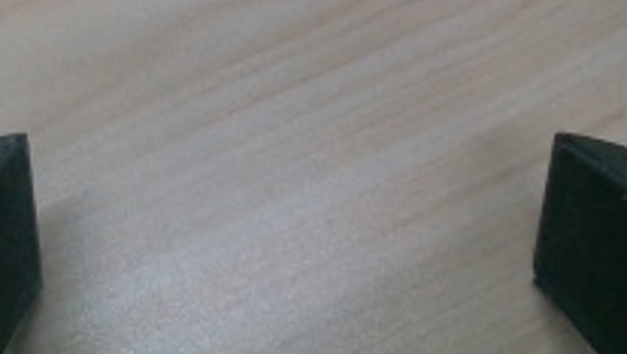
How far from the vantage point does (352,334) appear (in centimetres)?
12.0

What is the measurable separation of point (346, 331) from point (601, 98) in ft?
0.25

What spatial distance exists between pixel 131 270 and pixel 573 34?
11.1 centimetres

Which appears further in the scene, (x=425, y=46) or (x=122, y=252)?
(x=425, y=46)

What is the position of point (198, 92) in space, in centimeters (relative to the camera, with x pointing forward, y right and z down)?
(13.6, -2.4, -1.8)

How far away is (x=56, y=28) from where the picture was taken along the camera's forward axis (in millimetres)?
138

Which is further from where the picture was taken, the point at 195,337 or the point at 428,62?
the point at 428,62

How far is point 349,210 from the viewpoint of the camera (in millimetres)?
130

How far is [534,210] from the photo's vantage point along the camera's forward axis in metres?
0.14

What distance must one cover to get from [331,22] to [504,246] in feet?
0.20

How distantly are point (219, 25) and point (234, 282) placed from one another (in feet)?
0.19

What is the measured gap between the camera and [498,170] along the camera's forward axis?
13.8 centimetres

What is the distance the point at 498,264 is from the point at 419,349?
2.3 cm

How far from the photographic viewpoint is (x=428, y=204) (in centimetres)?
13.3

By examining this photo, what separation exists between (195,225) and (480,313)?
0.178ft

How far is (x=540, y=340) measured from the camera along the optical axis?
0.12 metres

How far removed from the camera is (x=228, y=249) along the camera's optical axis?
0.12m

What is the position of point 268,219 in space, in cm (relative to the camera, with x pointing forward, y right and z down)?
(12.7, -0.9, 0.8)

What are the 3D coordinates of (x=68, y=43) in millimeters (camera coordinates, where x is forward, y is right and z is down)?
(136, -54, -29)

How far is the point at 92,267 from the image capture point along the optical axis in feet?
0.39
